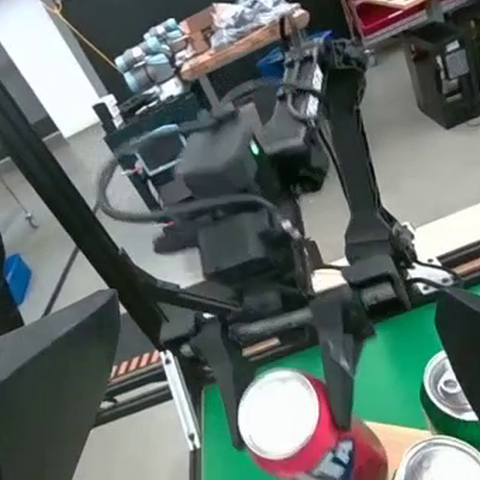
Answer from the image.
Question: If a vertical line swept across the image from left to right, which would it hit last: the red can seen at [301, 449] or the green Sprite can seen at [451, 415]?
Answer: The green Sprite can

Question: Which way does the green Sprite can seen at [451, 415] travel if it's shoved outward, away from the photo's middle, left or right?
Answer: Right

